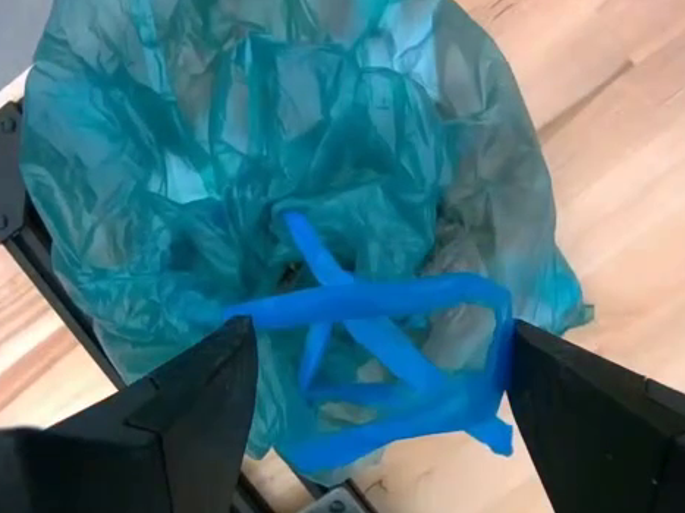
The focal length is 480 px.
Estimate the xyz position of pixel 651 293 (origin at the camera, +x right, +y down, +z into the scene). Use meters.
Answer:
(0.190, 0.023, 0.288)

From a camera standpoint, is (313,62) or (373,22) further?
(373,22)

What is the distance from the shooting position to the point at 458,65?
0.711 ft

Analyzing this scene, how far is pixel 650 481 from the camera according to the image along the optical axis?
0.062 m

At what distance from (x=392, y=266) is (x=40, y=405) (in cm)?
24.8

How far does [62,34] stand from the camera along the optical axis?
203 mm

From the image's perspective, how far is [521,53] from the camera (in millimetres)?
283

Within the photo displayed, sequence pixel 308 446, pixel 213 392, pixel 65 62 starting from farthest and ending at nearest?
pixel 65 62 → pixel 308 446 → pixel 213 392

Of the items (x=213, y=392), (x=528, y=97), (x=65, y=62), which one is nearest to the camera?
(x=213, y=392)

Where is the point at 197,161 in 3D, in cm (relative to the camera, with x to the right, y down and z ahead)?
(-5.7, -3.7, 18.8)

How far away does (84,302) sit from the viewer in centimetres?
19.9

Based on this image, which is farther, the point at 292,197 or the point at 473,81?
the point at 473,81

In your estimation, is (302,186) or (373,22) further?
(373,22)

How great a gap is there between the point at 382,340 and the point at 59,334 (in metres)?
0.236

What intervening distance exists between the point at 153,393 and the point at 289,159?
0.422ft

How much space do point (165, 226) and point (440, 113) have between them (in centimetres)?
12.7

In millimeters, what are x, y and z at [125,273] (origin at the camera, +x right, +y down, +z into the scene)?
(-85, 7, 186)

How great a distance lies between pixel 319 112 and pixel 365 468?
219mm

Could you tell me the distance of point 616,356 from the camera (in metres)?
0.290

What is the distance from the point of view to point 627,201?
0.938 feet

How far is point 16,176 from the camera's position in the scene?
0.261 metres

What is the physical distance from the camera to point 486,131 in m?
0.214
